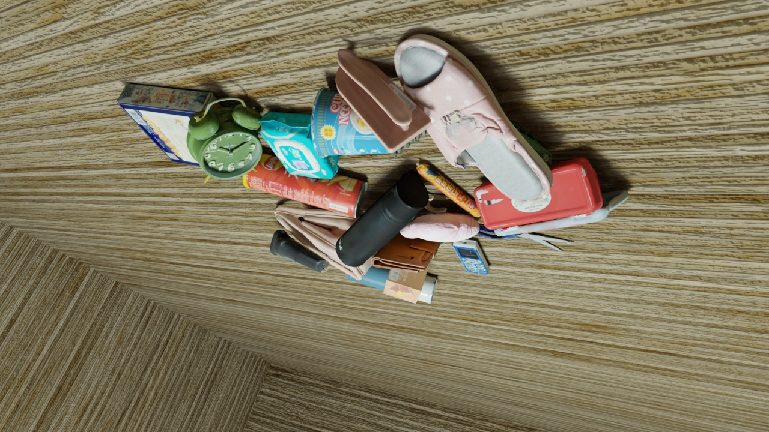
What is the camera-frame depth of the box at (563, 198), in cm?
80.9
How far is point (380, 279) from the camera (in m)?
1.27
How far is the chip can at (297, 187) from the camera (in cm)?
99.0
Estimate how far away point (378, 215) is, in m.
0.93
